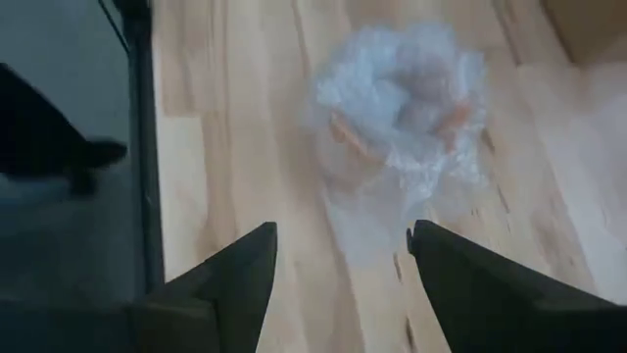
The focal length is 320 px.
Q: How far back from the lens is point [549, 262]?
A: Looks like 28.4 centimeters.
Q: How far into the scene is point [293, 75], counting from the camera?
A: About 30.6 centimeters from the camera.
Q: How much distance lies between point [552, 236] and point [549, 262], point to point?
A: The distance is about 2.4 centimeters.
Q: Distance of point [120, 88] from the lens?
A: Depth: 27.7 centimeters.
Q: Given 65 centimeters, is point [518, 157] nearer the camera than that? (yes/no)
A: Yes
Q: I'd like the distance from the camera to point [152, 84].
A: Estimated at 28.3 centimeters.
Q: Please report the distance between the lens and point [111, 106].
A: About 27.1 centimeters from the camera.
